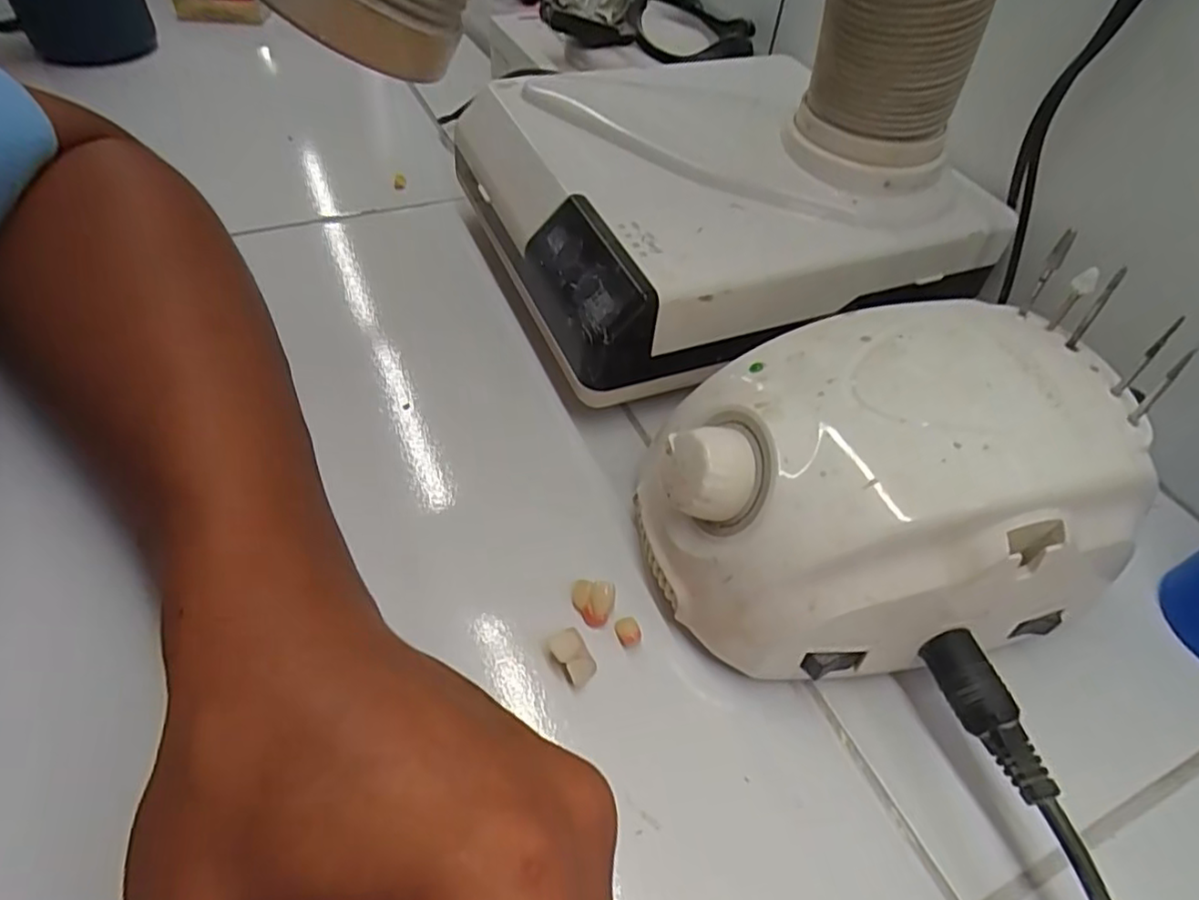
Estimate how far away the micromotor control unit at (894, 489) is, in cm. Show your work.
Opposite edges: (637, 486), (1159, 482)
Real span ~ 16.7 cm
Span in pixels = sqrt((1159 - 637)**2 + (486 - 482)**2) = 522 px
Focal length ~ 660 px
Depth = focal length * real span / span in pixels = 660 * 16.7 / 522 = 21.1 cm
